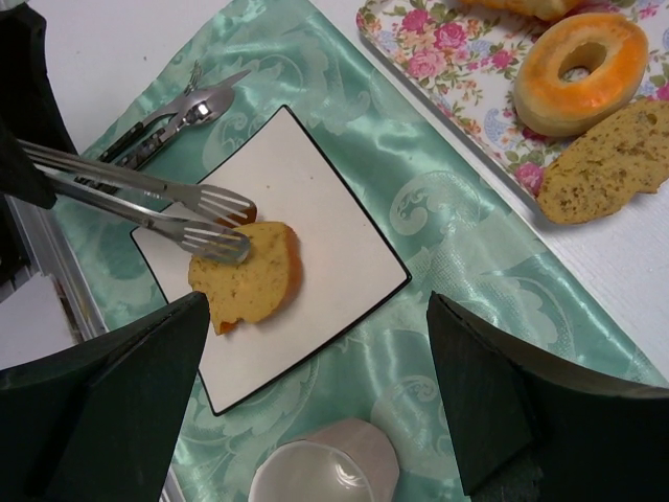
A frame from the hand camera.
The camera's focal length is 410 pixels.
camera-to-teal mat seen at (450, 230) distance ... 0.345 m.
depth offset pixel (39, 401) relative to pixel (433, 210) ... -0.293 m.
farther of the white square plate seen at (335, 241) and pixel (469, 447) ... The white square plate seen at (335, 241).
